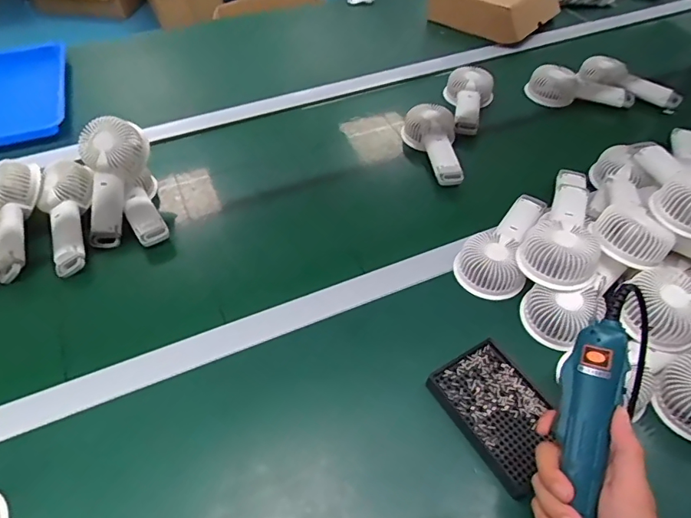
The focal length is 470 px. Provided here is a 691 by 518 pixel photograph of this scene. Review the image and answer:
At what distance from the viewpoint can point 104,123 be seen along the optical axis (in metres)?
0.633

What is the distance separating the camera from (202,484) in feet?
1.469

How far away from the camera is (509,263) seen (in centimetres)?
57.1

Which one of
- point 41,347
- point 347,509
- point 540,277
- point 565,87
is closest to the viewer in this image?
point 347,509

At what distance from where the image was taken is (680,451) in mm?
466

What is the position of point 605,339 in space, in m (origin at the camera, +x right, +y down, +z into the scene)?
(0.206, 0.064, 0.374)

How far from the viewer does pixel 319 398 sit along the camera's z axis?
497 mm

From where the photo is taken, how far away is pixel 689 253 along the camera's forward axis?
0.542 m

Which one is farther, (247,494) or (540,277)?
(540,277)

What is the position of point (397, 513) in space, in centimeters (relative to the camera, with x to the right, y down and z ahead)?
(4.8, 23.3, 43.2)

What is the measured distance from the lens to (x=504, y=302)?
1.889 feet

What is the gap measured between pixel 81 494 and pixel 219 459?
128 mm

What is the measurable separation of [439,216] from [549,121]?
1.026ft

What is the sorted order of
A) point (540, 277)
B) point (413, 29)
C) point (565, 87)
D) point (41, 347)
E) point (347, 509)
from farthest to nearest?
1. point (413, 29)
2. point (565, 87)
3. point (41, 347)
4. point (540, 277)
5. point (347, 509)

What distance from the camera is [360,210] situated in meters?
0.795

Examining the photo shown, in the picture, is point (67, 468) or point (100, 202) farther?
point (100, 202)

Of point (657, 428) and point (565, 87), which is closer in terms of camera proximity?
point (657, 428)

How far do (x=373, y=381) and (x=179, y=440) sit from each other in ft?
0.672

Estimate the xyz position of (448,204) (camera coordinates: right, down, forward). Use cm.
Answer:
(16.6, -8.8, 76.0)

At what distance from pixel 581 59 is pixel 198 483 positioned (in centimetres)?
118.2

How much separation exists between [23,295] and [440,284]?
0.530 m

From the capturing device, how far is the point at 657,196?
1.874 feet

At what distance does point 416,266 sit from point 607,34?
35.01 inches
